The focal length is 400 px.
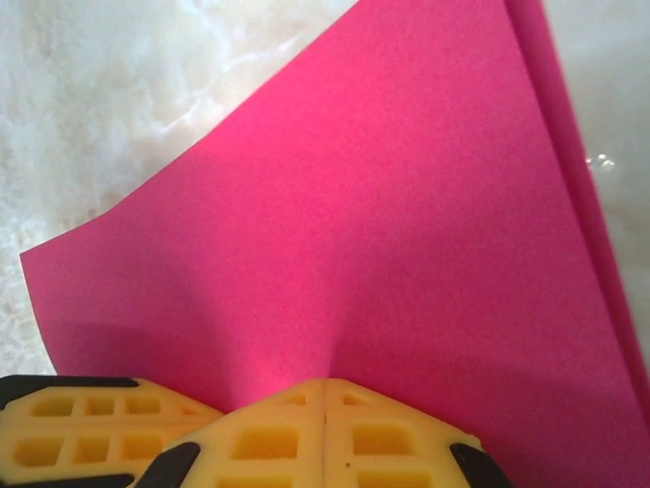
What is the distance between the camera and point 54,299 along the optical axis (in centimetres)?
19.6

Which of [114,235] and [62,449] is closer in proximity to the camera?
[62,449]

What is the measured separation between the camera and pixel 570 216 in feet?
0.182

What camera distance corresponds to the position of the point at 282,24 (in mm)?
82

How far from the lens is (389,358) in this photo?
0.259 ft

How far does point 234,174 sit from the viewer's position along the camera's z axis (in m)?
0.098

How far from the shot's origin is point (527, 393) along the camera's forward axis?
6.3cm

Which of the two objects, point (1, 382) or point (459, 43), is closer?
point (459, 43)

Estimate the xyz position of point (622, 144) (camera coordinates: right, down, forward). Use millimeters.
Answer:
(38, -13, 51)

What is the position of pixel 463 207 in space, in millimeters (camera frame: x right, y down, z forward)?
(22, -7, 64)

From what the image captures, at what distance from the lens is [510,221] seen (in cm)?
6.0

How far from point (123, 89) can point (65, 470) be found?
0.110 meters

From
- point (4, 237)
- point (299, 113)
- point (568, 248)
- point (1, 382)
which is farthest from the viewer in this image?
point (4, 237)

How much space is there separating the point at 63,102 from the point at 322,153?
0.462ft

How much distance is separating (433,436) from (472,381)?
0.038 ft

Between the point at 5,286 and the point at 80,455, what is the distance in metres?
0.280

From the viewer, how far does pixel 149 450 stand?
0.110 metres

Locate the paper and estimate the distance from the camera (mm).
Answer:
[356,225], 77 mm
